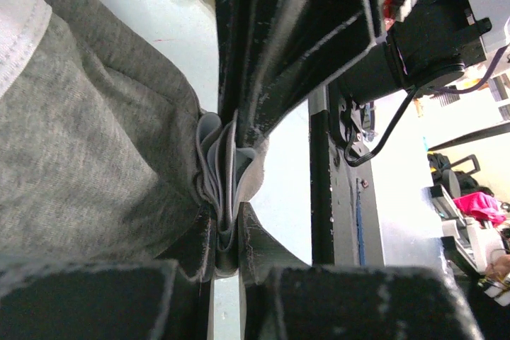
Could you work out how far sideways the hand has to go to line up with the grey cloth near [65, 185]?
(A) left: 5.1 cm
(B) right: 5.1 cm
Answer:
(A) left: 5.1 cm
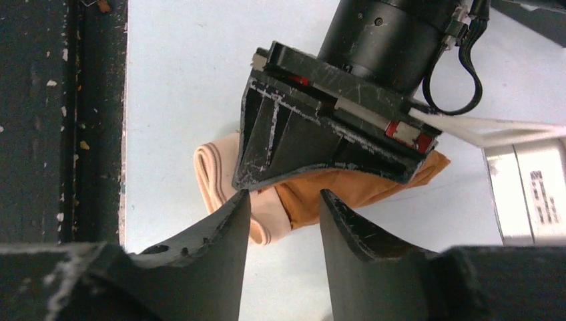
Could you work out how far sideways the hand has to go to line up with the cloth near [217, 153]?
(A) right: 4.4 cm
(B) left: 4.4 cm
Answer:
(B) left: 4.4 cm
